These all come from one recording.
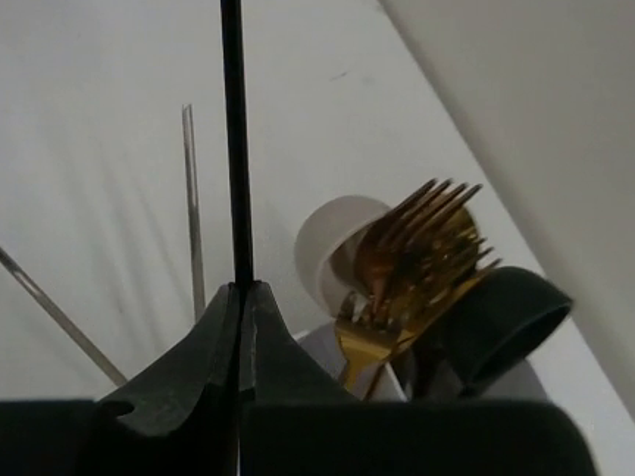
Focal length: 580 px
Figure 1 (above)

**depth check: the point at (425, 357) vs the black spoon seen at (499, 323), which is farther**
point at (425, 357)

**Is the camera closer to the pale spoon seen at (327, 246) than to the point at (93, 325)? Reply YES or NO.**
YES.

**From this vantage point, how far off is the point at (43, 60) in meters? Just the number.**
0.374

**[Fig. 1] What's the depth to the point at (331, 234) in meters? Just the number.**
0.206

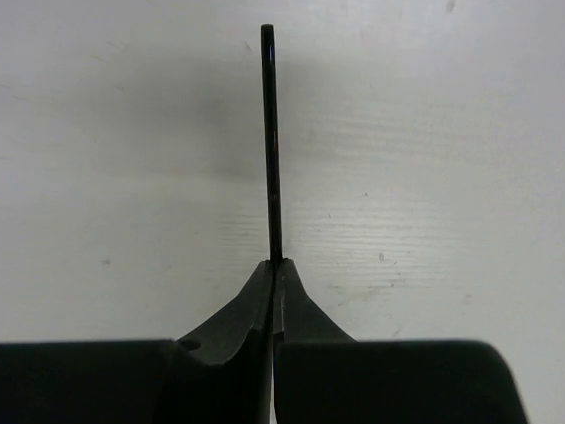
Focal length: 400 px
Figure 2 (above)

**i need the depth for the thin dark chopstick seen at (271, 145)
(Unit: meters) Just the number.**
0.195

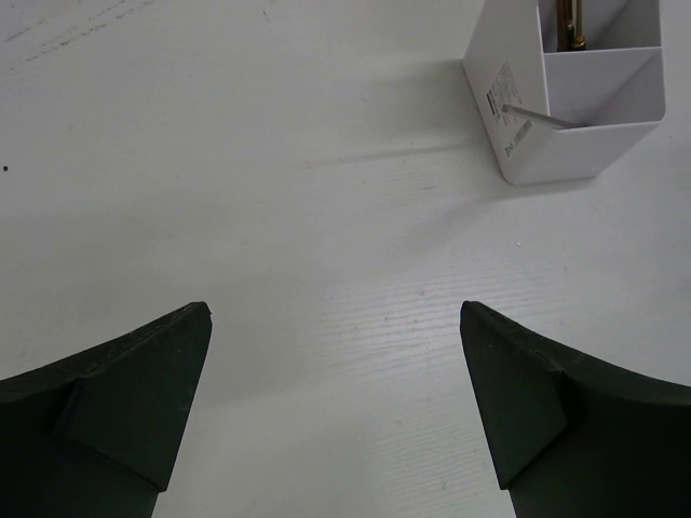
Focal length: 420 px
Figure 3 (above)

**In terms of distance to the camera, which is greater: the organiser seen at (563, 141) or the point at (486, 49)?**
point at (486, 49)

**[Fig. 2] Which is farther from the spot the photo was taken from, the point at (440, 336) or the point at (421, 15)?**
point at (440, 336)

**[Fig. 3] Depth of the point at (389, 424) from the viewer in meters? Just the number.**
0.270

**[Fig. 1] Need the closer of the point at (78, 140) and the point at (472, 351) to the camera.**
point at (472, 351)

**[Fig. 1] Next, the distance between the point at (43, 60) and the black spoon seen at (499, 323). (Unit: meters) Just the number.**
0.335

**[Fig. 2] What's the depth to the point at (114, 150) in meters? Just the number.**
0.197

